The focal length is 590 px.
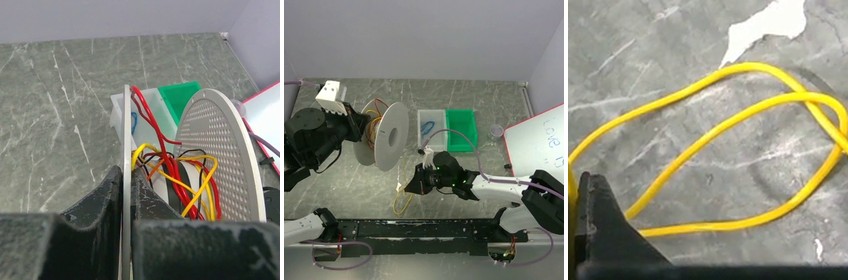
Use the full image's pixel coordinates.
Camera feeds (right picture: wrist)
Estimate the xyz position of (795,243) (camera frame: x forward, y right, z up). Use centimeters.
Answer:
(20.3, 2.7, -3.4)

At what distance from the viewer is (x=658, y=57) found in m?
0.232

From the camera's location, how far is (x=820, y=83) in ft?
0.649

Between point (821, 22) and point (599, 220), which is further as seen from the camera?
point (821, 22)

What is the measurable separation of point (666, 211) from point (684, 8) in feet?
0.256

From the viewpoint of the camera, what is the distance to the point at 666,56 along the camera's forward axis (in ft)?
0.753

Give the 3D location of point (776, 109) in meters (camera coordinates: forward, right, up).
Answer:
(0.206, 0.022, 0.011)

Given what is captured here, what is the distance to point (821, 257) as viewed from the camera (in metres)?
0.198

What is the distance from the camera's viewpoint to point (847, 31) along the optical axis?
19.3 cm

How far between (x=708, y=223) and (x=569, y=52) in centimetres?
10.0

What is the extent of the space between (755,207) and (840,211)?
0.029m

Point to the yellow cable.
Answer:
[738, 117]

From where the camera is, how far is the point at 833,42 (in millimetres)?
195

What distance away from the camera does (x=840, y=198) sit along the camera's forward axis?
7.66 inches

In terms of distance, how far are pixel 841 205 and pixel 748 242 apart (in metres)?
0.036

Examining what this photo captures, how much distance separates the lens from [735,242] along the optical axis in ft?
0.703
